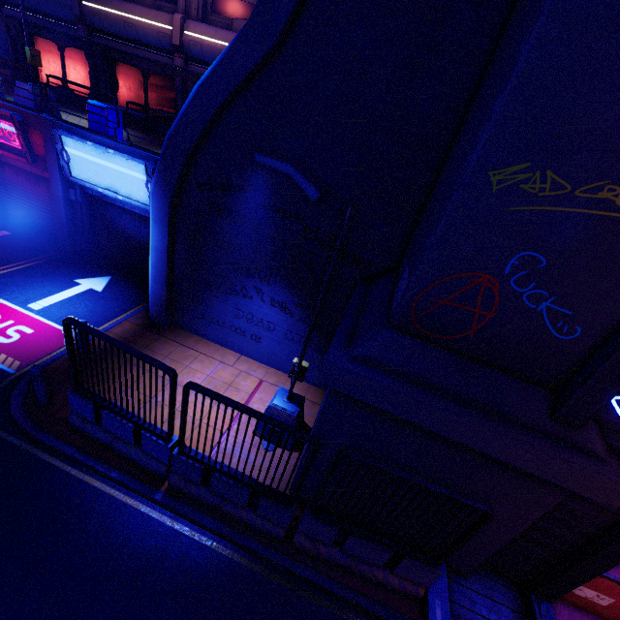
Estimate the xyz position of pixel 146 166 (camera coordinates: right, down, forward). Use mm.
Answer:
(-5039, -4441, 9570)

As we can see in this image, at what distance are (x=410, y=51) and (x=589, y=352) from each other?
5803 millimetres

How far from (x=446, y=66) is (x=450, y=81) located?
267 millimetres

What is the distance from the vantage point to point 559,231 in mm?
3678

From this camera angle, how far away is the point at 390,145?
637 centimetres

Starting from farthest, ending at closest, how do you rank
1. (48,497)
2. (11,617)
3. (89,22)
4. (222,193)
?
(89,22) > (222,193) > (48,497) > (11,617)

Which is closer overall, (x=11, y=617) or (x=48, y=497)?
(x=11, y=617)

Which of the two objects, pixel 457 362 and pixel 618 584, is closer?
pixel 457 362

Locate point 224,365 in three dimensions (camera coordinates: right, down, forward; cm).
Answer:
(-261, 170, 944)

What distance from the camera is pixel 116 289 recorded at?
11.5 m

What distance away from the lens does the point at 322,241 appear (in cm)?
766

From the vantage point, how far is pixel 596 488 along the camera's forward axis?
4199 millimetres

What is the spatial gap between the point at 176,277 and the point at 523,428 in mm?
9125

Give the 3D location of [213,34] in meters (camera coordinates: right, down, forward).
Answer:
(-3.86, -11.03, 12.41)

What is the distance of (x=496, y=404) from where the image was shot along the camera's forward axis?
4.51 meters

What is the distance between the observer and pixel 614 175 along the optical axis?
3324 millimetres

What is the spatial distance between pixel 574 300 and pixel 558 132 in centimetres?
202

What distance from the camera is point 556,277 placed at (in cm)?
389

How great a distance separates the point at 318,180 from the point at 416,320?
4168mm

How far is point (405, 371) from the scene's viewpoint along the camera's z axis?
15.3ft

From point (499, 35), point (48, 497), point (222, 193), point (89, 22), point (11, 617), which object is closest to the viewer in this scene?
point (11, 617)

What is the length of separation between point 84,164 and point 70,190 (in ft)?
6.25

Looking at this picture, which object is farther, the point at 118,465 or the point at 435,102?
the point at 118,465
